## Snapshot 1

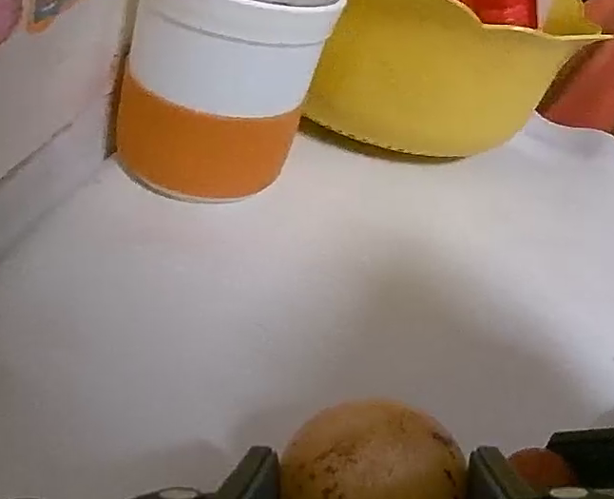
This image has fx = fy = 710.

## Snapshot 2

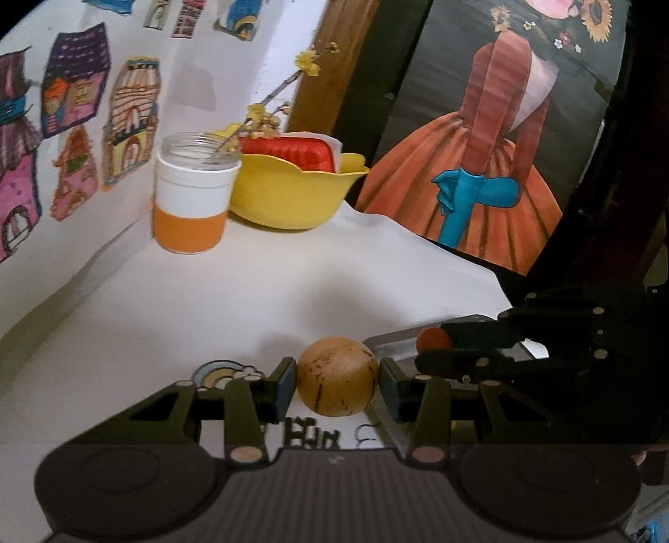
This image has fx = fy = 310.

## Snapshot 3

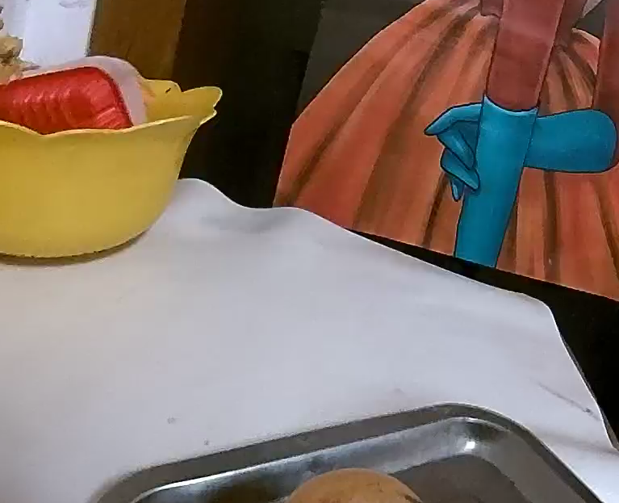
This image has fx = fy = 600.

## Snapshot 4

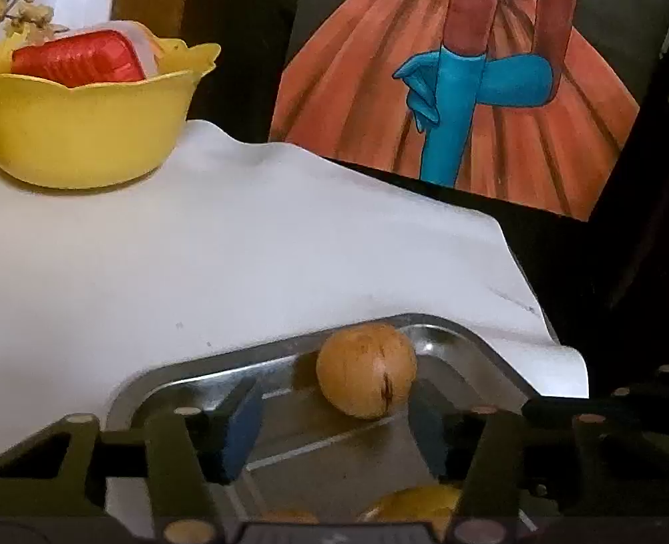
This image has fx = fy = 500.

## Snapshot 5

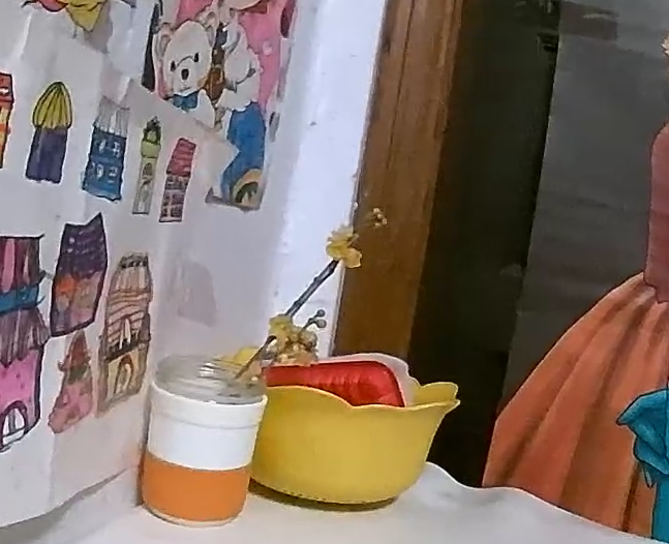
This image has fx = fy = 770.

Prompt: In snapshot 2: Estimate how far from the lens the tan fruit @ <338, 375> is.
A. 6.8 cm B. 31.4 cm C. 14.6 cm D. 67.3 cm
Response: C

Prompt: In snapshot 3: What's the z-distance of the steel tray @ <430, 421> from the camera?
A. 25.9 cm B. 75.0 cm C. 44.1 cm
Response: A

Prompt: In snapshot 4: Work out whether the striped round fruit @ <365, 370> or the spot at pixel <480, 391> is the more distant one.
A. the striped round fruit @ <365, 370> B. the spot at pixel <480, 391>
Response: B

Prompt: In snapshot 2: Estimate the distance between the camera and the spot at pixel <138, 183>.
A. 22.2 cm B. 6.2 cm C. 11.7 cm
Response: A

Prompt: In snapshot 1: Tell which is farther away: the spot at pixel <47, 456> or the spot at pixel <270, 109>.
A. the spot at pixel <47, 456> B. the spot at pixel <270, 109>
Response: B

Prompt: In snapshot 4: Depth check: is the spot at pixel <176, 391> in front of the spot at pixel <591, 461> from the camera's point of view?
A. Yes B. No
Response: B

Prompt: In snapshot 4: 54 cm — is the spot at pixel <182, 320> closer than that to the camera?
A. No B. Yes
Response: B

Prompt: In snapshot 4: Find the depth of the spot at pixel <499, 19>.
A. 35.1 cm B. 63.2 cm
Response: B

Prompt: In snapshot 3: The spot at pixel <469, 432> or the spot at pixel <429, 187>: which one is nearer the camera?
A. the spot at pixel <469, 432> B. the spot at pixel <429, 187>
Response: A

